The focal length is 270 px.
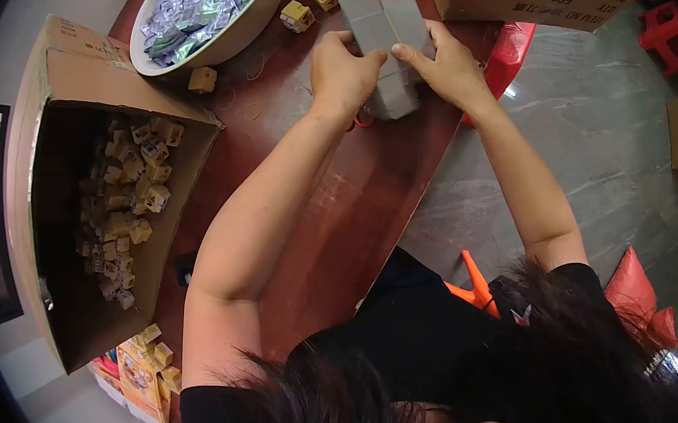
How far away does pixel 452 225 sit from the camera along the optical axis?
99.8 centimetres

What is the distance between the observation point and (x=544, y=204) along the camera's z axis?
0.255 metres

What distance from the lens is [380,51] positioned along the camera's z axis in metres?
0.283

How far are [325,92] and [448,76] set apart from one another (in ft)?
0.473

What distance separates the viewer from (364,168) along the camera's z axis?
1.317 feet

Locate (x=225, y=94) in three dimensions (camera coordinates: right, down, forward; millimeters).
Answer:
(-223, -216, 446)

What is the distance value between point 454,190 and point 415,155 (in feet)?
2.226

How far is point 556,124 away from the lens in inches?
31.15

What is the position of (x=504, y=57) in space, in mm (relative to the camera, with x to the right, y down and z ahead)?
(401, -382, 490)

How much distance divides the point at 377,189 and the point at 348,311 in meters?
0.210

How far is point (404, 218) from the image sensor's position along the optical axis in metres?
0.396

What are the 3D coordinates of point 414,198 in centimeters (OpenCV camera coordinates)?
(11.1, -1.9, 38.8)

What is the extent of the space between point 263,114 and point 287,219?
260 mm

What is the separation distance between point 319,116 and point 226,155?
11.23 inches

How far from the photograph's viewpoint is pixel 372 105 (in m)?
0.353

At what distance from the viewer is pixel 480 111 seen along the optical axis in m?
0.254

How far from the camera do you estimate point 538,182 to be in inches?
9.97
